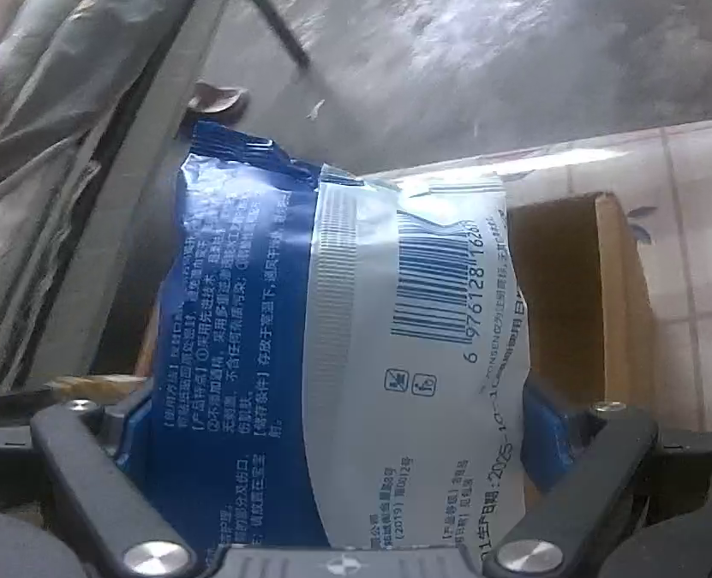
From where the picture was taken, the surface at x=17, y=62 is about 28.8 inches away.
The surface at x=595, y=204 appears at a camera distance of 10.7 inches.
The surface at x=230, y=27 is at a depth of 66.5 inches.
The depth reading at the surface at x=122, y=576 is 2.4 inches.
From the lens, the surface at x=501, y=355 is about 4.8 inches away.
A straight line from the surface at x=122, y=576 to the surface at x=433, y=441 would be 2.7 inches long.
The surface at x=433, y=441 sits 4.6 inches from the camera.
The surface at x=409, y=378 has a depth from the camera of 4.7 inches.
